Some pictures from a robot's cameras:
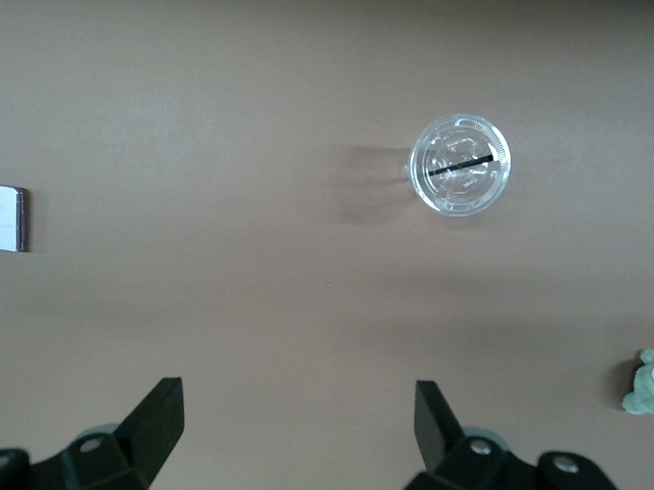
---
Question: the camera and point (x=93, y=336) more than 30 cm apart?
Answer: Yes

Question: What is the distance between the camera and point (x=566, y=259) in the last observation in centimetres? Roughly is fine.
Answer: Its depth is about 54 cm.

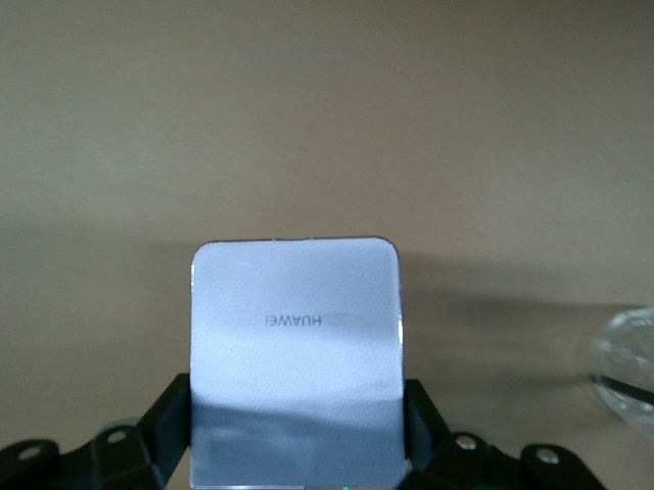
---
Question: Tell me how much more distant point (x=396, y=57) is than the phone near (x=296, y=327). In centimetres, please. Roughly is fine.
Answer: Point (x=396, y=57) is 6 cm farther back.

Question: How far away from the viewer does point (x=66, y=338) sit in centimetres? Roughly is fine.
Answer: Close to 20 cm.

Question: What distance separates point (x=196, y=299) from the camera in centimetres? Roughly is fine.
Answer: Approximately 14 cm.

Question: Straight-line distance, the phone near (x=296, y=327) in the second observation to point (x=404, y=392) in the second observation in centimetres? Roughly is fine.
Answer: It's about 4 cm.

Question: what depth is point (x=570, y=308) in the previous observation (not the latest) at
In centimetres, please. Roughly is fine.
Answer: Roughly 55 cm from the viewpoint.

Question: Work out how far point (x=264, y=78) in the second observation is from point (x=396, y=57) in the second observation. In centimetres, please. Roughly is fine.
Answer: About 7 cm.

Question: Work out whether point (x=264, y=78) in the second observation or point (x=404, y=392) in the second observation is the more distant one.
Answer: Point (x=264, y=78) in the second observation is more distant.

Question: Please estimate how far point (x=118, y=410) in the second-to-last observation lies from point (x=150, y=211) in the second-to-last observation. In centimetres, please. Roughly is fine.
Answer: Around 30 cm, point to point.

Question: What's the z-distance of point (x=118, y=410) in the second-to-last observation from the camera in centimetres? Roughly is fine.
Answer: Point (x=118, y=410) in the second-to-last observation sits about 57 cm away.

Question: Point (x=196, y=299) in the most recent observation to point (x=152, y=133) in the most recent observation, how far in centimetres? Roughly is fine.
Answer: Straight line: 10 cm.

